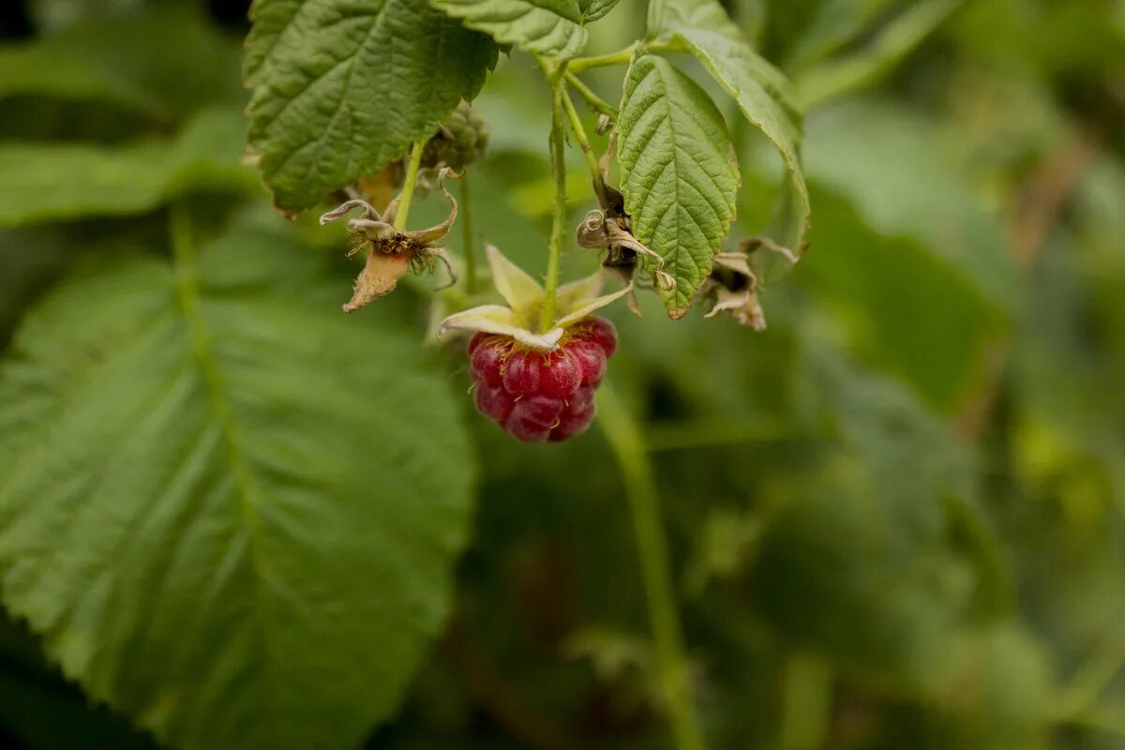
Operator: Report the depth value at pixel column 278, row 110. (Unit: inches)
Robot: 5.9 in.
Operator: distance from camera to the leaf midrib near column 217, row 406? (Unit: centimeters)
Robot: 21.4 cm.
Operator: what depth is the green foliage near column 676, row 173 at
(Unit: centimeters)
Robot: 15.0 cm.
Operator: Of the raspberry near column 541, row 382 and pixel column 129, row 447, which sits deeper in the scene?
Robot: Pixel column 129, row 447.
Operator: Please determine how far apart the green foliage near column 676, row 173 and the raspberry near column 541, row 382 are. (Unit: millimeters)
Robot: 25 mm.
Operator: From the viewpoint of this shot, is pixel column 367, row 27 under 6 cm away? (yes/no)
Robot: No.
